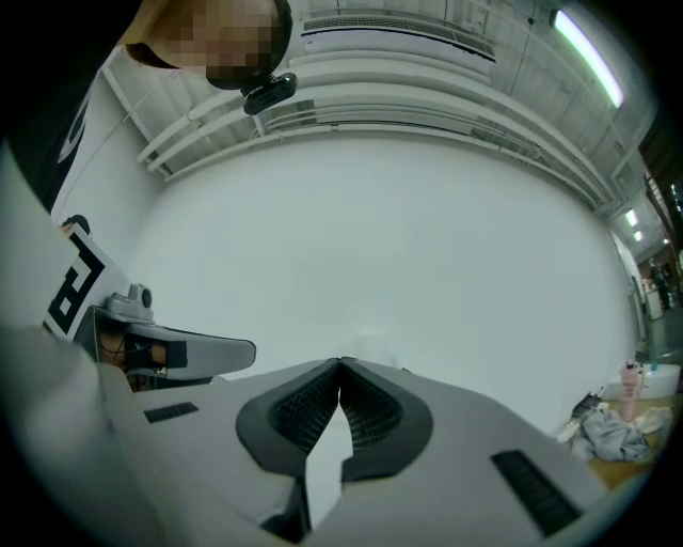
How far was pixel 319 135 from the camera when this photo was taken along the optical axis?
1002mm

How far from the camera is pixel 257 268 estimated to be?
2.014ft

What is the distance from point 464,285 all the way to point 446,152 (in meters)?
1.053

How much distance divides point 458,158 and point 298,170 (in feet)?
3.644

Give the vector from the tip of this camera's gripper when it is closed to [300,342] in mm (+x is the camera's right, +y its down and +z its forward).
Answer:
(-130, 169, 384)

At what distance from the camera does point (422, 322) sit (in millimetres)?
483

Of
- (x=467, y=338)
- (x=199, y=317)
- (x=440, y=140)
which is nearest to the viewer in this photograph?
(x=467, y=338)

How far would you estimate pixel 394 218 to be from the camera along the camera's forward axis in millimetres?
660

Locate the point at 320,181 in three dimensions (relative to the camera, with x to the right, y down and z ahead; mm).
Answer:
(-119, -503, 801)

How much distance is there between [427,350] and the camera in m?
0.446

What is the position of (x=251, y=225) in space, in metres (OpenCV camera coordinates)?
(-0.450, -0.236, 0.716)

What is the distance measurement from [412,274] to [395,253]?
3.93 inches

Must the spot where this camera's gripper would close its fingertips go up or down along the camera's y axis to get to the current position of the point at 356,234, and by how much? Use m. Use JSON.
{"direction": "up", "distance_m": 0.211}

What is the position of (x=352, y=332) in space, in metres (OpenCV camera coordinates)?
(0.031, 0.185, 0.488)

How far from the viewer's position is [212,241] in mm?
708

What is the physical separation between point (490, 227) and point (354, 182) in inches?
28.61

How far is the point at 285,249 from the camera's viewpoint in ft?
2.095

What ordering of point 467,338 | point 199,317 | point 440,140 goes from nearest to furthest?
point 467,338, point 199,317, point 440,140

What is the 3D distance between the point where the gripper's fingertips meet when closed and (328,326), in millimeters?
414

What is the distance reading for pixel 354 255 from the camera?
1.963ft

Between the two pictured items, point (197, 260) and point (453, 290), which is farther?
point (197, 260)

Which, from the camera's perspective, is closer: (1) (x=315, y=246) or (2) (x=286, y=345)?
(2) (x=286, y=345)

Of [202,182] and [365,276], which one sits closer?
[365,276]

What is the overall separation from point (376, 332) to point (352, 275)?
211mm

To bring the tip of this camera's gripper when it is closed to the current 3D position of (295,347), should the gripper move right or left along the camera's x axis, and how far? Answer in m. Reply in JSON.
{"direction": "left", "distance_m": 0.147}

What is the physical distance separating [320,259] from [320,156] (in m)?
0.769

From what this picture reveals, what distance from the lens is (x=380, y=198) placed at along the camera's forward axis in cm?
71.7
